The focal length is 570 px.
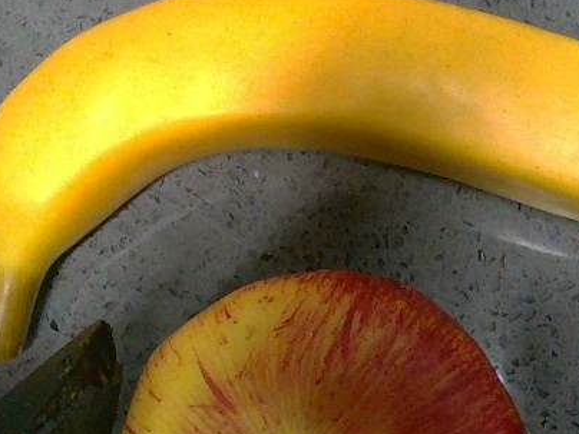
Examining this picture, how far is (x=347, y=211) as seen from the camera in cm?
15.1

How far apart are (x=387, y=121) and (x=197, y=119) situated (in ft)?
0.14

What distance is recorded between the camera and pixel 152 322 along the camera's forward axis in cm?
15.2

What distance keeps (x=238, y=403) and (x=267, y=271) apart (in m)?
0.07

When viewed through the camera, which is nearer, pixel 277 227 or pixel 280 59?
pixel 280 59

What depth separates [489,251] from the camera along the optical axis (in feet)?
0.47

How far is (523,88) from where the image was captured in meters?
0.12

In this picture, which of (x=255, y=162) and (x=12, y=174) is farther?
(x=255, y=162)

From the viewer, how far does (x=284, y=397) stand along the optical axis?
81 mm

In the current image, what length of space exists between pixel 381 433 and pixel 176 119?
8.3cm

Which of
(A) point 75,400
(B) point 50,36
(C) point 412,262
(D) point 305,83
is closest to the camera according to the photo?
(A) point 75,400

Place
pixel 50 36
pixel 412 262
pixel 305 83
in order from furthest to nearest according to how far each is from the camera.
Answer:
pixel 50 36, pixel 412 262, pixel 305 83

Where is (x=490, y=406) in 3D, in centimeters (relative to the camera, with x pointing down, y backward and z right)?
(2.7, -8.1, 2.9)

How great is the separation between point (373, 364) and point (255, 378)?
0.055 feet

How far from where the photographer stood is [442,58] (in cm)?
11.9

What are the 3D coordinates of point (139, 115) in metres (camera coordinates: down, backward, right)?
(-0.023, -0.131, -0.035)

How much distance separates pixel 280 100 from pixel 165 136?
29mm

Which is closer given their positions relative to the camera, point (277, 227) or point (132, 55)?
point (132, 55)

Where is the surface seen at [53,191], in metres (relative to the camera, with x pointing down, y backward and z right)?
(-0.006, -0.135, -0.056)

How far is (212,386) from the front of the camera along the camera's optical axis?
0.273 ft

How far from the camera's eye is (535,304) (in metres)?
0.14

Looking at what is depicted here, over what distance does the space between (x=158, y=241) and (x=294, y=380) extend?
0.278 ft

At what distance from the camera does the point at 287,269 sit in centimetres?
15.0
